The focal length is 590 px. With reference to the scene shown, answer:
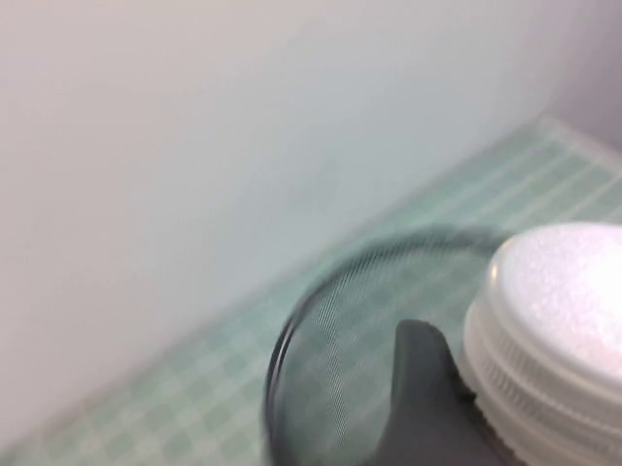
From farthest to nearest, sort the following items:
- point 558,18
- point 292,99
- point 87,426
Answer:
point 558,18 → point 87,426 → point 292,99

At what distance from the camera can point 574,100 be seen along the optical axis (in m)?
0.894

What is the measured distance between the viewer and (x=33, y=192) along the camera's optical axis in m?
0.451

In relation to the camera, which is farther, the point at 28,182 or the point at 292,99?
the point at 292,99

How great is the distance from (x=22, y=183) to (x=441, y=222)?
498 mm

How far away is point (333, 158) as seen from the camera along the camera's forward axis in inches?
25.18

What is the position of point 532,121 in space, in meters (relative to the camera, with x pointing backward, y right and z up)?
(-0.859, 0.327, 0.173)

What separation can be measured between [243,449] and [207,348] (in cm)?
13.2

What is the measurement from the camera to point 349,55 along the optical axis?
562 millimetres

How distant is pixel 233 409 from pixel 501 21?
527 mm

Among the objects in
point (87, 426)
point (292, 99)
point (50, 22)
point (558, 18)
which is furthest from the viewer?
point (558, 18)

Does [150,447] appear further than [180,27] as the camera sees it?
Yes

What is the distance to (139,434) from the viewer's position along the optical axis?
618 millimetres

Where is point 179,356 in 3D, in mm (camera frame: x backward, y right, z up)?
(-676, -147, -134)

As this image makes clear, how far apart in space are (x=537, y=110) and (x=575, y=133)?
0.069 metres

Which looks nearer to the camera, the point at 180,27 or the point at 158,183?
the point at 180,27

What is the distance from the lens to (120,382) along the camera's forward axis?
2.131ft

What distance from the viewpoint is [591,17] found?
787mm

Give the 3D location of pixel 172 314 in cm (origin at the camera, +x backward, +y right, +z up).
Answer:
(-63.4, -14.5, -7.9)

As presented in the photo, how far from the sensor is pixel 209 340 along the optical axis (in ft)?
2.256

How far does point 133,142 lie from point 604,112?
81.5 centimetres

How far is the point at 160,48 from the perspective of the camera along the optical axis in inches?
17.29

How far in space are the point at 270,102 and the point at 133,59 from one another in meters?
0.142
